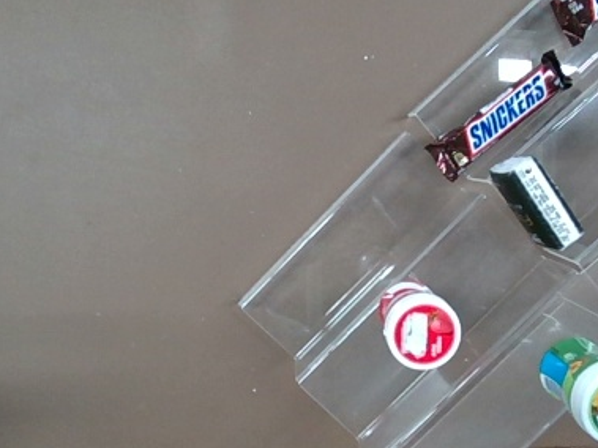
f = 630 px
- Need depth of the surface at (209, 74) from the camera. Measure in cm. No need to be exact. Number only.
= 59
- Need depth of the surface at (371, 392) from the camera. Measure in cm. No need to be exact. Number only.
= 58
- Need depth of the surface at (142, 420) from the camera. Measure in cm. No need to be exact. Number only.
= 61
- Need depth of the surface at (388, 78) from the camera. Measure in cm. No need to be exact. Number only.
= 58
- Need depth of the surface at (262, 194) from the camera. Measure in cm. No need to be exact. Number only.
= 59
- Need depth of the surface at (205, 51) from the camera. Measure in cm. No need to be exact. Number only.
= 59
